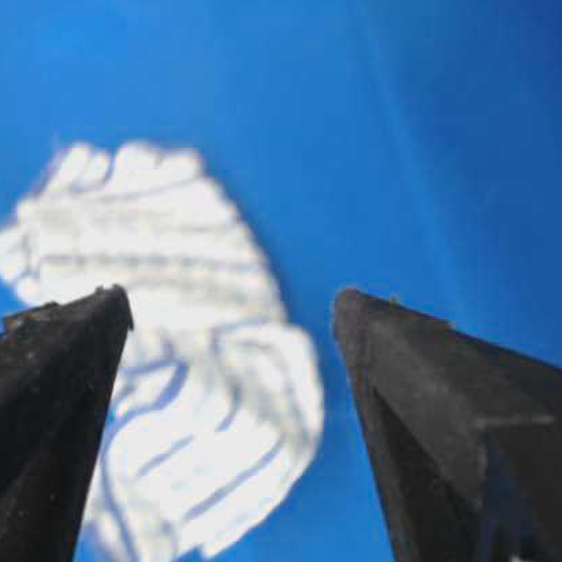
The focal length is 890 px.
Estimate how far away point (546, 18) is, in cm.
52.1
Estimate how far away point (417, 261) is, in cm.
45.6
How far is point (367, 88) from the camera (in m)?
0.489
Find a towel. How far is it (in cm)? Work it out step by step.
Pixel: (170, 237)
Endpoints: (84, 144), (239, 539)
Size in pixels = √((239 - 84)² + (539 - 144)²) = 424 px
Actual size ≈ 21.1 cm
Distance = focal length × actual size / size in pixels = 890 × 21.1 / 424 = 44.3 cm
